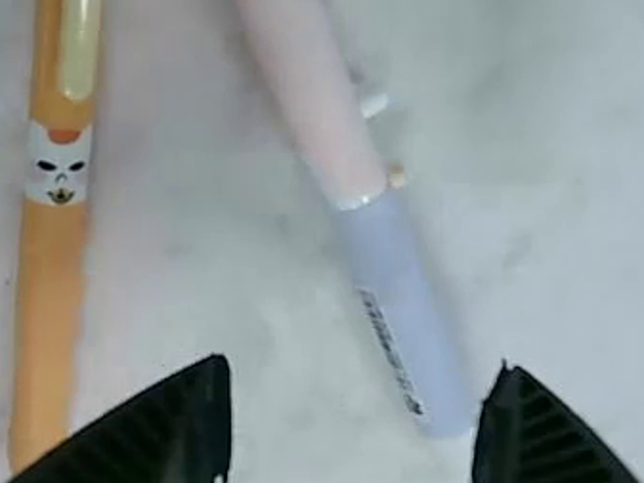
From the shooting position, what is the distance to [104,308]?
0.166 meters

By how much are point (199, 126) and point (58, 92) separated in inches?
0.99

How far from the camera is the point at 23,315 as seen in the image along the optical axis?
159 mm

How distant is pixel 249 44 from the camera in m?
0.148

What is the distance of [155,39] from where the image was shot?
0.147 meters

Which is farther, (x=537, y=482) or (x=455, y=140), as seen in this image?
(x=455, y=140)

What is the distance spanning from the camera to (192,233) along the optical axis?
16.1 centimetres

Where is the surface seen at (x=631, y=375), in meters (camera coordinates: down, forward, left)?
(0.027, 0.177, -0.062)

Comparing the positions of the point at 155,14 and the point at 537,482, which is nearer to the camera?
the point at 537,482

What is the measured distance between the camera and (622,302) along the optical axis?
17.0 centimetres

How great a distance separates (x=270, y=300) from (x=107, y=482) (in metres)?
0.070

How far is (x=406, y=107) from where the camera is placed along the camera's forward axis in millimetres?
154

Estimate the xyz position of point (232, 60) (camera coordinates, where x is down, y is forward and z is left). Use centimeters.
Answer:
(-3.2, 14.9, 1.6)

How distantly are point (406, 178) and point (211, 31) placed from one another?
4.4cm

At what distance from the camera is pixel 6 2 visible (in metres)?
0.143

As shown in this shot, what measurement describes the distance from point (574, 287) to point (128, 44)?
9.5cm

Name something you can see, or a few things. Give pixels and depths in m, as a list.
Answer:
- pen [283,35]: 0.143 m
